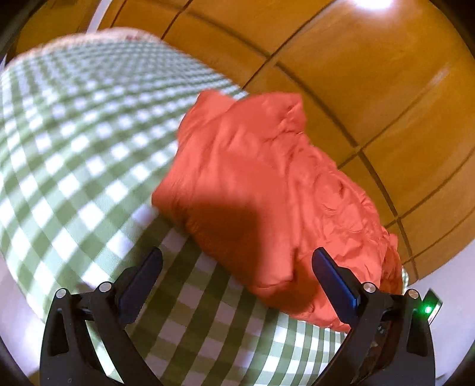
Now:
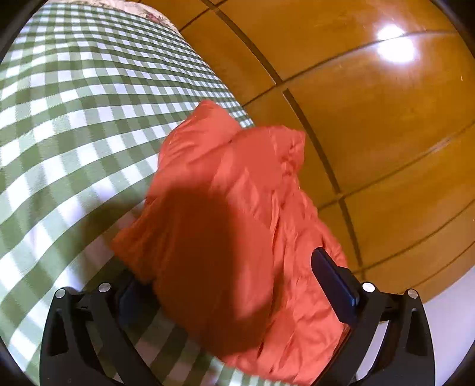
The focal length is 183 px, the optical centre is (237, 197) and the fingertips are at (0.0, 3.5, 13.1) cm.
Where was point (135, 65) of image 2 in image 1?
[136, 80]
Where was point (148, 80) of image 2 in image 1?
[152, 88]
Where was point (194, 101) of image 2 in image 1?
[197, 93]
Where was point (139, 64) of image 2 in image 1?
[139, 78]
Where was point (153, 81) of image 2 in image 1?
[156, 88]
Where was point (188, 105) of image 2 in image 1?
[192, 99]
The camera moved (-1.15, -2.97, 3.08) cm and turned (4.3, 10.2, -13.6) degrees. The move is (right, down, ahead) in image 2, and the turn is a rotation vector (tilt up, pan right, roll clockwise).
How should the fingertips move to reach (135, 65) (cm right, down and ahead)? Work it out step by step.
Same point in image 1: (136, 80)
Lens distortion: too large to triangulate
Depth ≈ 17.1 cm
Right of the camera ≈ -13.9 cm
Down from the camera ≈ -18.1 cm
Offset = (right, down, depth) - fingertips = (-13.9, -18.1, 17.1) - (0.0, 3.5, 13.1) = (-13.9, -21.6, 4.0) cm
Would closing now pinch that exact spot? no
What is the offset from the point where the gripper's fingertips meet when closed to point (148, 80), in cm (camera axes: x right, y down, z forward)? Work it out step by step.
Same point in image 1: (152, 88)
Lens distortion: too large to triangulate
Depth ≈ 18.7 cm
Right of the camera ≈ -11.9 cm
Down from the camera ≈ -15.8 cm
Offset = (right, down, depth) - fingertips = (-11.9, -15.8, 18.7) - (0.0, 3.5, 13.1) = (-11.9, -19.3, 5.6) cm
Would closing now pinch that exact spot? no
